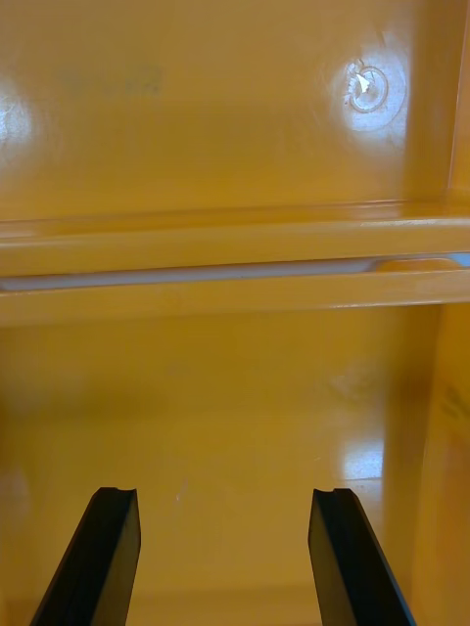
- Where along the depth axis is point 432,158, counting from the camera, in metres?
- Roughly 0.205m.
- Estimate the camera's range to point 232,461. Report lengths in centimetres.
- Roughly 25.2cm.
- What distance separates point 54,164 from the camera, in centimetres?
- Roughly 19.9cm.
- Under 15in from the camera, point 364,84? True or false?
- True.
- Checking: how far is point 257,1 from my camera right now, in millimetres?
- Roughly 181mm.
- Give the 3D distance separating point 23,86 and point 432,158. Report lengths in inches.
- Roughly 8.4in.
